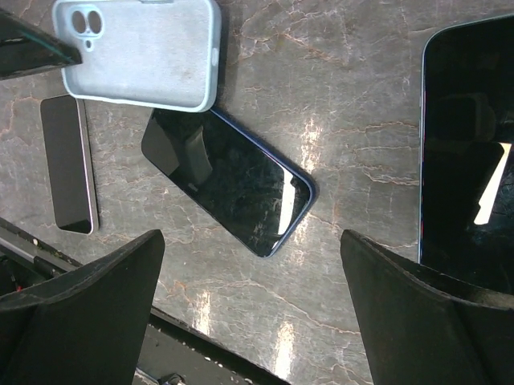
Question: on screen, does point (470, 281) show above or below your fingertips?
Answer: Point (470, 281) appears below the fingertips in the frame.

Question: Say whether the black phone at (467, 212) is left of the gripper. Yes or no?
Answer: no

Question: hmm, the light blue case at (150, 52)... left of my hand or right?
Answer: Hmm, left.

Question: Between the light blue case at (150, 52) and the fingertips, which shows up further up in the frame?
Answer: In the frame, the light blue case at (150, 52) appears further up.

